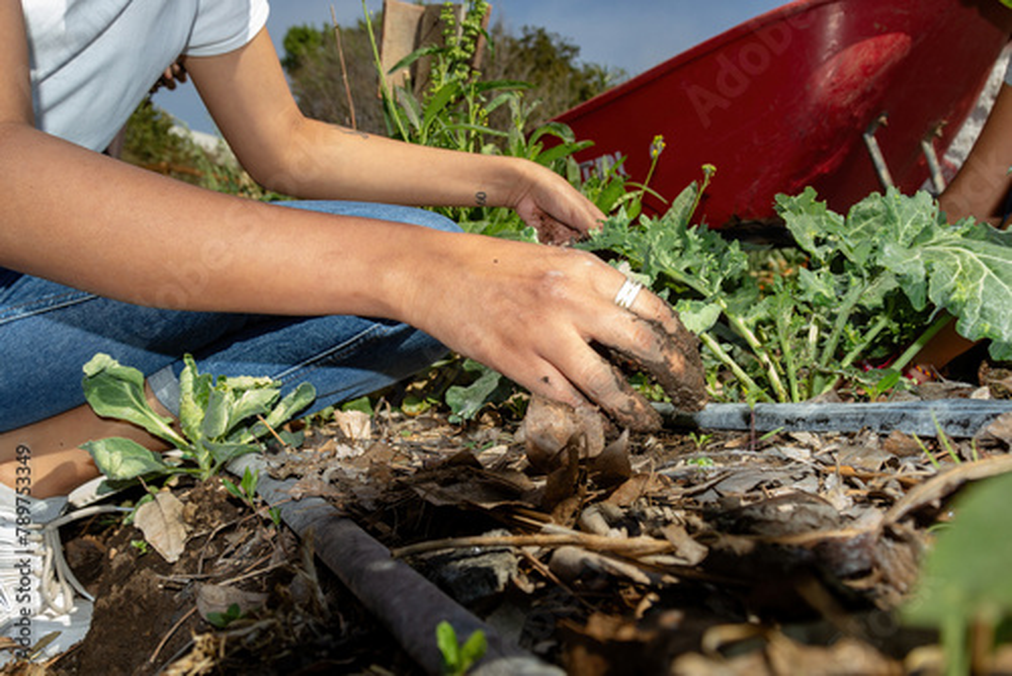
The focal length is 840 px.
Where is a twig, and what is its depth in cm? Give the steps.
Position in the image: (545, 541)
Opposite edges: (393, 551), (670, 543)
Apparent size = √((670 - 393)² + (551 - 543)²) = 277 px
Physical size ≈ 12.8 cm
Depth = focal length · physical size / apparent size = 840 · 12.8 / 277 = 38.8 cm
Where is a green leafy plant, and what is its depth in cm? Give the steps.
Position in the image: (199, 421)
Opposite edges: (83, 446), (314, 397)
Apparent size = √((314 - 83)² + (446 - 397)²) = 236 px
Physical size ≈ 16.4 cm
Depth = focal length · physical size / apparent size = 840 · 16.4 / 236 = 58.4 cm
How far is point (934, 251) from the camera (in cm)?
53.8
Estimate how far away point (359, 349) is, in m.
0.703
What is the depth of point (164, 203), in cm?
45.0
